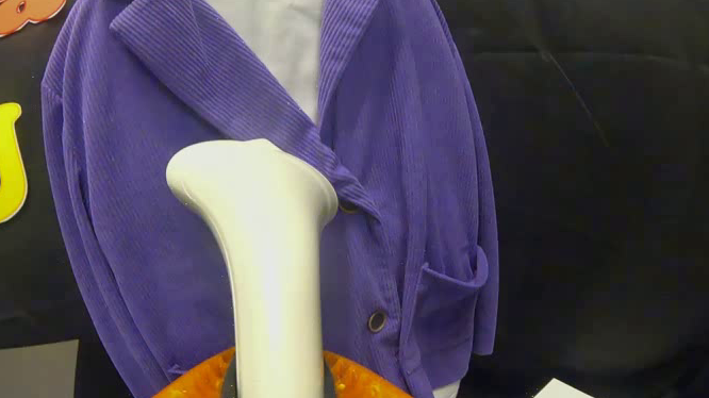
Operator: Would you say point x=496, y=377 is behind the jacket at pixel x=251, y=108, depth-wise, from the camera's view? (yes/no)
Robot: Yes.
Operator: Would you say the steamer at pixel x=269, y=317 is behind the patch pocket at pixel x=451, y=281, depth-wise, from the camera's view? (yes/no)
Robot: No.
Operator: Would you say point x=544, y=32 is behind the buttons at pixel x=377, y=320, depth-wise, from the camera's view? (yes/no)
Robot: Yes.
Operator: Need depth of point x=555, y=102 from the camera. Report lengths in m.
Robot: Point x=555, y=102 sits about 0.589m away.
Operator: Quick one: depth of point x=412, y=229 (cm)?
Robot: Estimated at 28.2cm.
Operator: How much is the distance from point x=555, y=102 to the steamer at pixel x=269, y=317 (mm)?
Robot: Straight line: 699mm.
